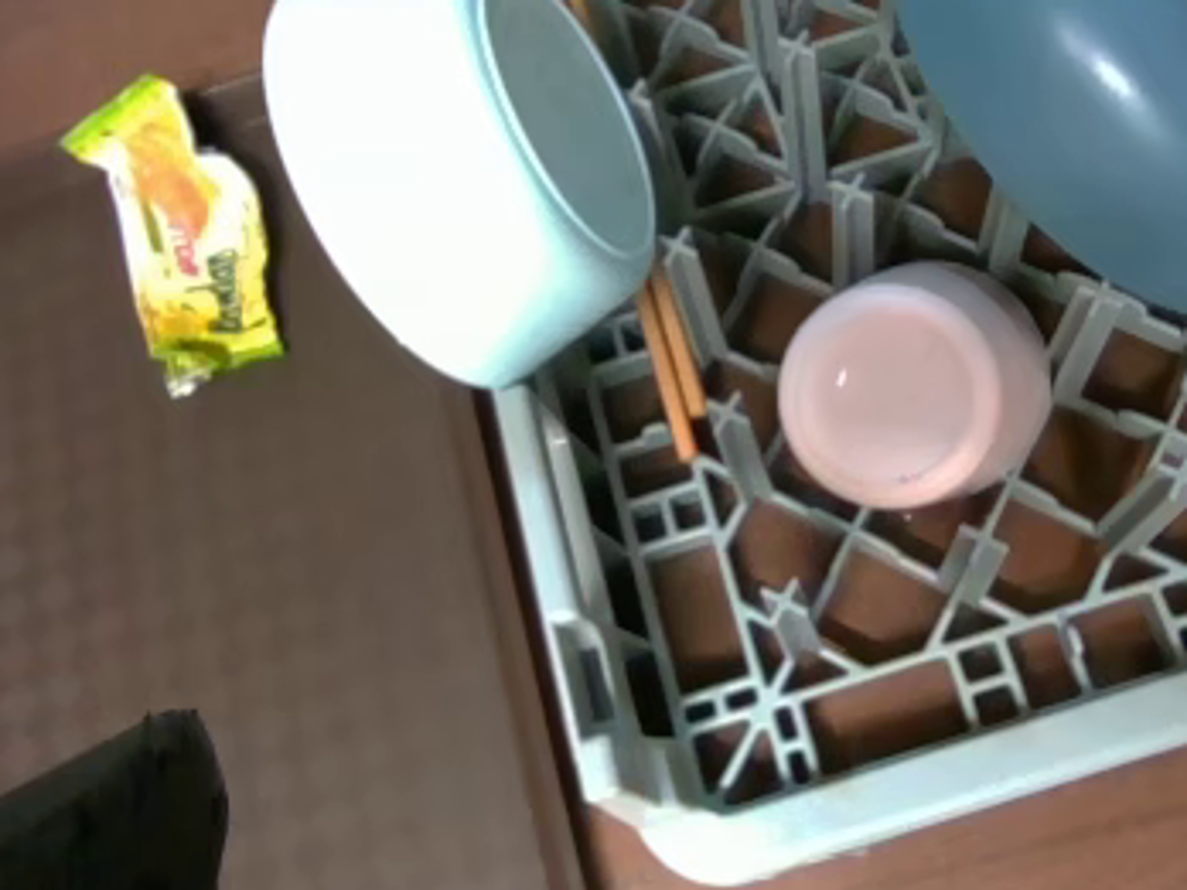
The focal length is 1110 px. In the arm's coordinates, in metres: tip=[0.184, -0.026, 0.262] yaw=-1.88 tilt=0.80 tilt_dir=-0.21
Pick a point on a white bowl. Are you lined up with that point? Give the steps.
White bowl: at (448, 107)
Spot straight below the gripper: (835, 816)
Error right in the picture: about -0.079 m
Error up in the picture: about 0.149 m
Picture right, in the arm's axes = (cos(yaw), sin(yaw)) = (cos(-1.88), sin(-1.88)) = (-0.304, -0.953)
Picture up, in the arm's axes = (-sin(yaw), cos(yaw)) = (0.953, -0.304)
Move = error right * picture right + error up * picture up = -0.079 * (-0.304, -0.953) + 0.149 * (0.953, -0.304) = (0.166, 0.030) m
Target = tip + move = (0.184, -0.026) + (0.166, 0.030) = (0.350, 0.004) m
Length of the move = sqrt(0.166^2 + 0.030^2) = 0.169 m
Lined up (within 0.02 m)? 0.169 >= 0.02, so no
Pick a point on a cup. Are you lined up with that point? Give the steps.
Cup: at (915, 363)
Spot straight below the gripper: (835, 816)
Error right in the picture: about 0.026 m
Error up in the picture: about 0.107 m
Picture right, in the arm's axes = (cos(yaw), sin(yaw)) = (cos(-1.88), sin(-1.88)) = (-0.304, -0.953)
Picture up, in the arm's axes = (-sin(yaw), cos(yaw)) = (0.953, -0.304)
Move = error right * picture right + error up * picture up = 0.026 * (-0.304, -0.953) + 0.107 * (0.953, -0.304) = (0.094, -0.057) m
Target = tip + move = (0.184, -0.026) + (0.094, -0.057) = (0.278, -0.083) m
Length of the move = sqrt(0.094^2 + (-0.057)^2) = 0.110 m
Lined up (within 0.02 m)? 0.110 >= 0.02, so no
